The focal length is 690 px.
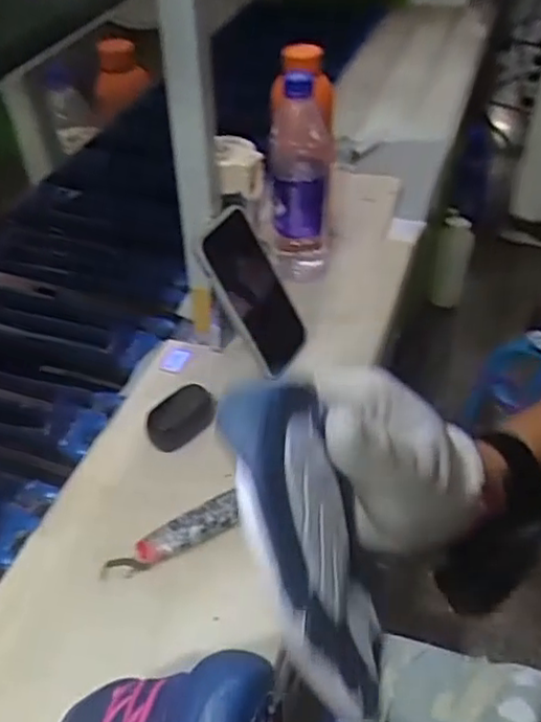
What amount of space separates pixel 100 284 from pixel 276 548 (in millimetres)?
742

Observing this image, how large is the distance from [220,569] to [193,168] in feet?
1.151

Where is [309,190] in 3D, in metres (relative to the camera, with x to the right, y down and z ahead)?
(0.041, -0.184, 0.757)

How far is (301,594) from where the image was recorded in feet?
0.878

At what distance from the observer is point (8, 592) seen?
51.8cm

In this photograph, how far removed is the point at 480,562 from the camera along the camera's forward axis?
414 millimetres

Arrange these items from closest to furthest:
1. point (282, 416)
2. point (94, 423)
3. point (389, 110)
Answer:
point (282, 416) < point (94, 423) < point (389, 110)

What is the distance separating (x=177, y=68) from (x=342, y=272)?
13.77 inches

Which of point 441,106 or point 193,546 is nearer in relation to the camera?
point 193,546

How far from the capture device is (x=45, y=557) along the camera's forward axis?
0.535 m

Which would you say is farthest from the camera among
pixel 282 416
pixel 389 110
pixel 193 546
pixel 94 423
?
pixel 389 110

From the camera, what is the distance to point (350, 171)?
3.404ft

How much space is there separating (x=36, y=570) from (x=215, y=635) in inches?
5.89

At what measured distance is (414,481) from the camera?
0.325m

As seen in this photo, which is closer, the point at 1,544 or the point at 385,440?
the point at 385,440

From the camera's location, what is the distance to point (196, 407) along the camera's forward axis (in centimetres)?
63.4

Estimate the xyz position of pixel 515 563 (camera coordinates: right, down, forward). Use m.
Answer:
(0.143, 0.119, 0.413)

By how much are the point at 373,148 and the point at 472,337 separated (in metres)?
1.056

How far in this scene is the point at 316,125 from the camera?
0.726m

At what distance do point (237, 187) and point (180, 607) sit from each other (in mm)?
394

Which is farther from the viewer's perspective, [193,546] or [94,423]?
[94,423]

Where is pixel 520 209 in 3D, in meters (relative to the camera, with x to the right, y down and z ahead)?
(0.733, -0.445, 2.100)

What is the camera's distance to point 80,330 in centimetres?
95.9
